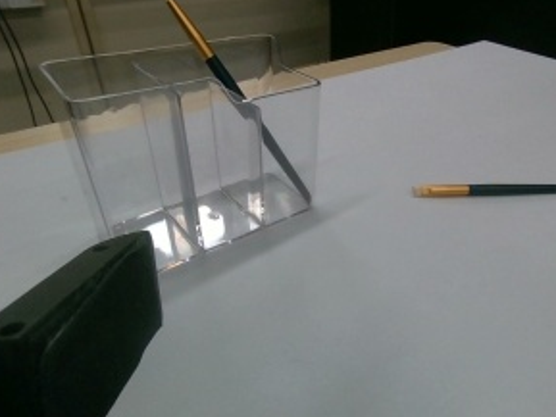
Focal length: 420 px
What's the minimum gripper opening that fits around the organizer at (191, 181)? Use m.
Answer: 0.124 m.
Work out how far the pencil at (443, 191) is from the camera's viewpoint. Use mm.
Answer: 302 mm.
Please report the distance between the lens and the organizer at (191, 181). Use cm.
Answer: 21.1 cm.
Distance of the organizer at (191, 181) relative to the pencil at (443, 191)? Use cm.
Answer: 17.9 cm.
